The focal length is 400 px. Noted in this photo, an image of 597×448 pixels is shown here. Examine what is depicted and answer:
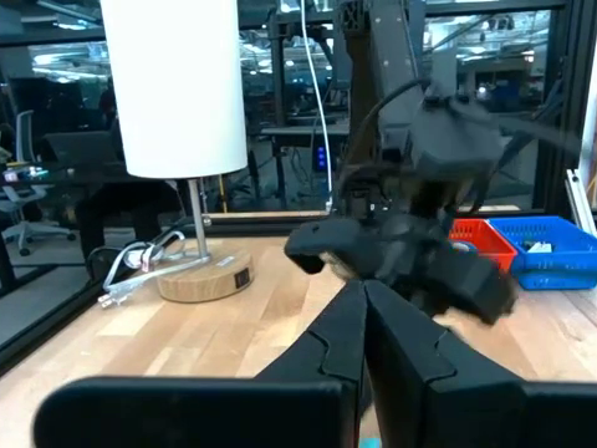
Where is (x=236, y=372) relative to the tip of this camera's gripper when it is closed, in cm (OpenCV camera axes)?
(-7.7, 12.5, 28.7)

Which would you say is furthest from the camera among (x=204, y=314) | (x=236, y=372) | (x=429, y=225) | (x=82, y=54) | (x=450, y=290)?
(x=82, y=54)

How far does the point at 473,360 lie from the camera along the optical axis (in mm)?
62

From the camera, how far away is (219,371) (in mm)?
400

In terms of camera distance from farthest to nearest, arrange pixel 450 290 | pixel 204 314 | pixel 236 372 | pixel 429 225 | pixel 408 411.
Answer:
pixel 204 314 → pixel 236 372 → pixel 429 225 → pixel 450 290 → pixel 408 411

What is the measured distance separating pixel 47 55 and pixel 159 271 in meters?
3.902

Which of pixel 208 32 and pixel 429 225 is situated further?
pixel 208 32

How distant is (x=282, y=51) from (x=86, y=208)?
1460 millimetres

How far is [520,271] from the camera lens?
511mm

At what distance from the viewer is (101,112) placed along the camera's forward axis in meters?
3.746

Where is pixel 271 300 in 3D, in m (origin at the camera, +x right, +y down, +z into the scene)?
(-0.034, 0.101, 0.533)

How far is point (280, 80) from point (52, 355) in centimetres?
235.6

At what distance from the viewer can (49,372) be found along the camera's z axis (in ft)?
1.378

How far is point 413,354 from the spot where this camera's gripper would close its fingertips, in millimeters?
44

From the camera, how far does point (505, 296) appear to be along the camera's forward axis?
268 millimetres

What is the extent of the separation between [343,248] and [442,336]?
0.182m

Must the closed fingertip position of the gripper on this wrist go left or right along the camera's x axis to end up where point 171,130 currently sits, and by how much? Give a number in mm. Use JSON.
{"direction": "left", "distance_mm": 162}

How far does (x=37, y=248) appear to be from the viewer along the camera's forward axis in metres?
3.589

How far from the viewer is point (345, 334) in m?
0.072

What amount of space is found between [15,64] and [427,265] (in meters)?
4.315

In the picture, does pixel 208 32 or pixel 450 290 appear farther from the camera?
pixel 208 32

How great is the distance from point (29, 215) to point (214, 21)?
3987 millimetres

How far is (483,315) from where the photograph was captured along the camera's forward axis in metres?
0.264

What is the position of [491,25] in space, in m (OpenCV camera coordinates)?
(1.472, -1.510, 2.968)

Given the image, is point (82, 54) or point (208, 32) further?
point (82, 54)

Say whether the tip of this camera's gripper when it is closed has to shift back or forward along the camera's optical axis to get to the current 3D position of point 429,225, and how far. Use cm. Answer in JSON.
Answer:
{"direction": "forward", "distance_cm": 20.1}

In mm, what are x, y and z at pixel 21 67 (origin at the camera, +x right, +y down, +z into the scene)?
(-2345, -1326, 3552)
